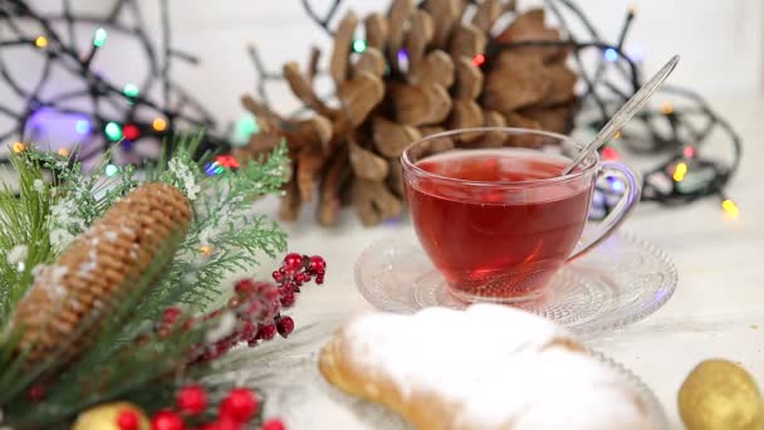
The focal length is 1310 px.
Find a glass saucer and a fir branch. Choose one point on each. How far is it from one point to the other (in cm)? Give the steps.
Glass saucer: at (564, 301), depth ≈ 57.8 cm
Fir branch: at (218, 226), depth ≈ 56.5 cm
Offset across the image ≈ 15.5 cm
Depth offset = 57.8 − 56.5 = 1.3 cm
Distance = √(offset across the image² + depth offset²) = √(15.5² + 1.3²) = 15.6 cm
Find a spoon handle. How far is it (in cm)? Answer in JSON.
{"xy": [625, 113], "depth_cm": 56.9}
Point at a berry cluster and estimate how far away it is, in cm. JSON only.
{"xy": [253, 308], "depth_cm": 49.1}
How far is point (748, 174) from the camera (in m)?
0.748
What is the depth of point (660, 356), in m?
0.536
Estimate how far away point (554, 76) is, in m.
0.701
